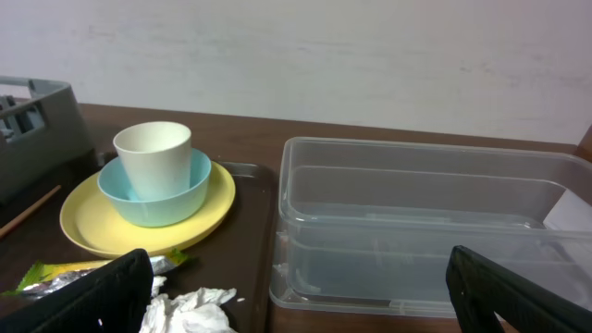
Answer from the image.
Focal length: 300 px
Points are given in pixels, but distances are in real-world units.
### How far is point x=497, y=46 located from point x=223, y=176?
Approx. 49.9 cm.

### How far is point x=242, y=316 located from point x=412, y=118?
Approx. 48.3 cm.

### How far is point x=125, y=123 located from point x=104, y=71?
Approx. 12.6 cm.

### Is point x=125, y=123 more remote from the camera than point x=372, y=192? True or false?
True.

